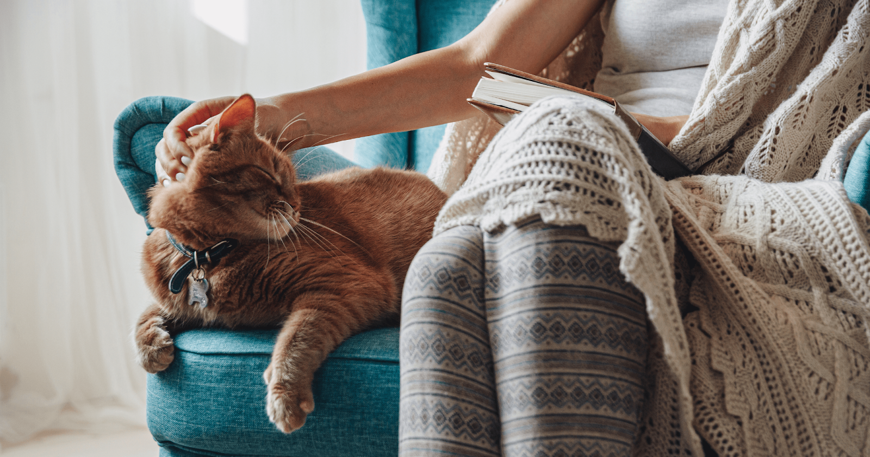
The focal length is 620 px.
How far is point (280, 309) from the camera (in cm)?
67.3
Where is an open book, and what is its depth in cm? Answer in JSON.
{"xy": [536, 89], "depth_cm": 56.6}
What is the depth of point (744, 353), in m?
0.459
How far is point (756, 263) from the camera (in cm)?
49.2
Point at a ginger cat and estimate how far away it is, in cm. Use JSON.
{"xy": [278, 254], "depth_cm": 67.8}
